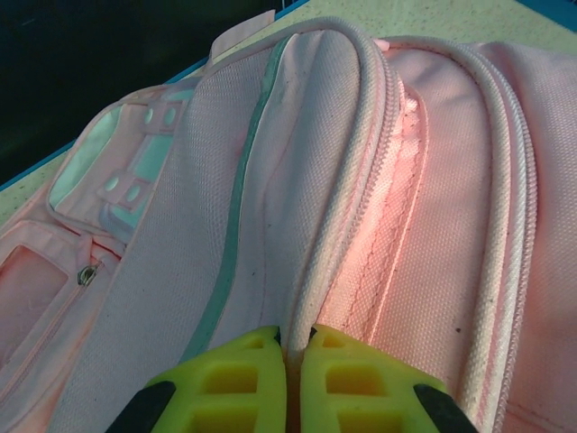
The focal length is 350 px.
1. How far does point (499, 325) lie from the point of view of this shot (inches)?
3.9 in.
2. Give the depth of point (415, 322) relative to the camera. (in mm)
105 mm.
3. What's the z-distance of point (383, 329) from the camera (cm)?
10.6 cm.
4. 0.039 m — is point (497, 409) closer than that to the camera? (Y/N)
N.
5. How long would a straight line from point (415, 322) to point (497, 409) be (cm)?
3.0 cm.
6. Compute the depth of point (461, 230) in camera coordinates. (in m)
0.116 m.
